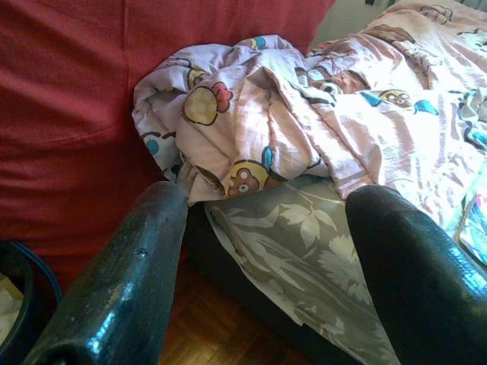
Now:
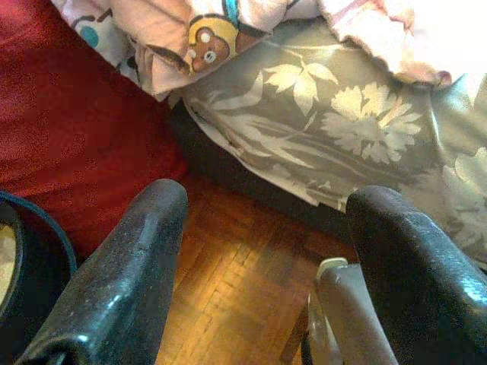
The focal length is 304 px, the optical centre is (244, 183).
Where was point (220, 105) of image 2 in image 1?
[237, 220]
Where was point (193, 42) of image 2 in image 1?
[234, 176]
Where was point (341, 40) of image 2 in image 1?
[343, 198]
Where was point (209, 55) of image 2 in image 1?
[243, 187]
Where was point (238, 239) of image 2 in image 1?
[218, 341]
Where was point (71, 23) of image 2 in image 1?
[141, 134]
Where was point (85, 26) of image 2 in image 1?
[151, 139]
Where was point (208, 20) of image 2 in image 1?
[249, 163]
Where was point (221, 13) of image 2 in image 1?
[260, 161]
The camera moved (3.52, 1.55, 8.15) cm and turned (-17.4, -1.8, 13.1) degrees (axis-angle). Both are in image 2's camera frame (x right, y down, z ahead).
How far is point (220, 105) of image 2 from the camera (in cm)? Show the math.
Match in image 1: (237, 220)
Lens distortion: small
Without the rotation = (237, 220) rotated by (17.4, 1.8, -13.1) degrees = (245, 127)
Parallax in x = 245 - 220 = 25 px
Pixels from centre = 245 - 244 = 1 px
Depth = (focal length * move right - pixels from centre * move ahead) / parallax = (304 * 3.52 - 1 * 8.15) / 25 = (1070.08 - 8.15) / 25 = 1061.93 / 25 = 42.5 cm
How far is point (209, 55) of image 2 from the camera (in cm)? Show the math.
Match in image 1: (243, 187)
Lens distortion: small
Without the rotation = (243, 187) rotated by (17.4, 1.8, -13.1) degrees = (243, 92)
Parallax in y = 92 - 55 = 37 px
Pixels from centre = 92 - 183 = -91 px
Depth = (focal length * move down - pixels from centre * move ahead) / parallax = (304 * 1.55 - (-91) * 8.15) / 37 = (471.2 - (-741.65)) / 37 = 1212.85 / 37 = 32.8 cm
